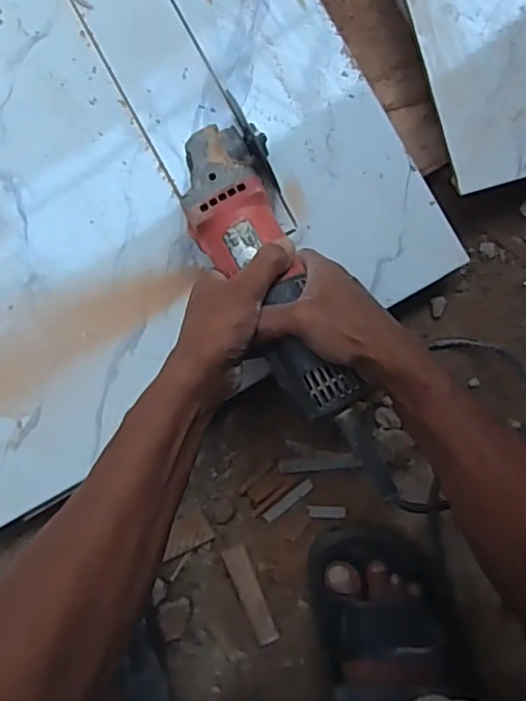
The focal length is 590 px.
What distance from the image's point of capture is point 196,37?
1.648ft

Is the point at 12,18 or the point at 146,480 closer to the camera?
the point at 146,480

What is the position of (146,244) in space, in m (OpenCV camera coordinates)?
(-0.101, -0.096, 0.520)

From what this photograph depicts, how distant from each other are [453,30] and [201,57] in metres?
0.225

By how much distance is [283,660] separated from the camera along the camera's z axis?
579mm

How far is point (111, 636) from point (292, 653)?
0.930 feet

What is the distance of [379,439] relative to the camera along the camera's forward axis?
54.3cm

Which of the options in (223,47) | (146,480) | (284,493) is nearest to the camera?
(146,480)

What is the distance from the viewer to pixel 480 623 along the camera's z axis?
551 mm

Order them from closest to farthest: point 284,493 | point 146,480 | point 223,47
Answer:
point 146,480 → point 223,47 → point 284,493

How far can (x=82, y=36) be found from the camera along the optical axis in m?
0.515

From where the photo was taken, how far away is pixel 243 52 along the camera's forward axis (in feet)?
1.644

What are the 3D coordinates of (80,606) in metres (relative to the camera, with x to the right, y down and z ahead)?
(-0.091, 0.127, 0.330)

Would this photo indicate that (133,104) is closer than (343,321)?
No

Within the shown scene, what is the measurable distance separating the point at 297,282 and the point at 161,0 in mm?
300

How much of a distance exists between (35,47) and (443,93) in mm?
369

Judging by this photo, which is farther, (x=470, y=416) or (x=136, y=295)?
(x=136, y=295)

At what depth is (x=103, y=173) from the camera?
1.702 ft

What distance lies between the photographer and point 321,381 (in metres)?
0.425

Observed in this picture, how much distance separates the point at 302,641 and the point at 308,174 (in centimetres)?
42.4

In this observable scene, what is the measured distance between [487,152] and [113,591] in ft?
1.376

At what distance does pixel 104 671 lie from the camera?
34.4 cm

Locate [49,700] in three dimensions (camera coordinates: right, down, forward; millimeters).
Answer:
(-99, 163, 317)
